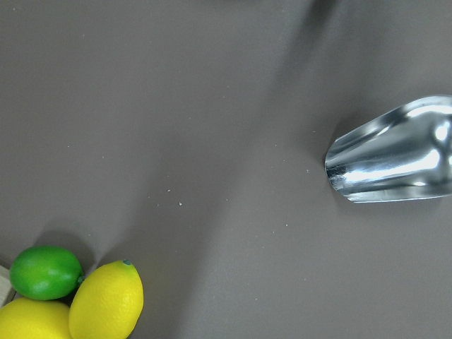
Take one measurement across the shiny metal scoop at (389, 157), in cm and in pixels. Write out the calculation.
Real size ≈ 9.0 cm
Edges: (387, 113), (392, 200)
Size in the image = √((392 − 387)² + (200 − 113)²) = 87 px
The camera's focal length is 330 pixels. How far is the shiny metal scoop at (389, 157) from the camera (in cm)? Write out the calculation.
Distance = focal length × real size / size in the image = 330 × 9.0 / 87 = 34.1 cm
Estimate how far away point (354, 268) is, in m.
0.349
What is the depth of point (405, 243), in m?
0.347
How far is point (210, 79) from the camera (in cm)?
35.8
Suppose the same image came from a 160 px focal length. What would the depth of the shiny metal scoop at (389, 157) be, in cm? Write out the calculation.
Distance = focal length × real size / size in the image = 160 × 9.0 / 87 = 16.6 cm
